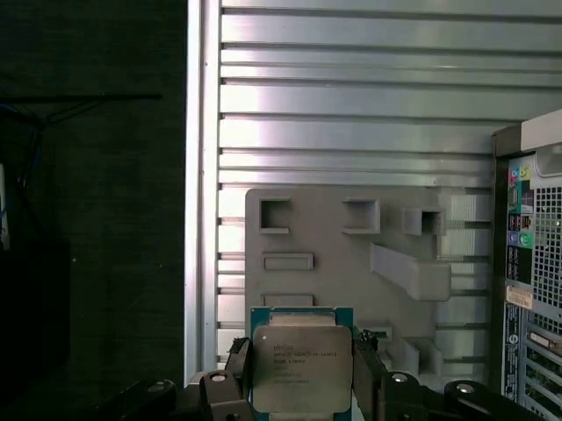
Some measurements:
**Question:** Distance of the desk at (352, 115) from the lens?
**Answer:** I'd estimate 39.7 centimetres.

**Question:** Out of the cpu at (302, 355) and pixel (87, 307), which is closer in?
**Answer:** Going with the cpu at (302, 355).

**Question:** Looking at this photo, what's the depth of pixel (361, 377)?
**Answer:** 13.4 centimetres or so.

**Question:** Tell me by how much pixel (291, 221) is farther from the camera than pixel (273, 382).
**Answer:** Depth difference is 24.2 centimetres.

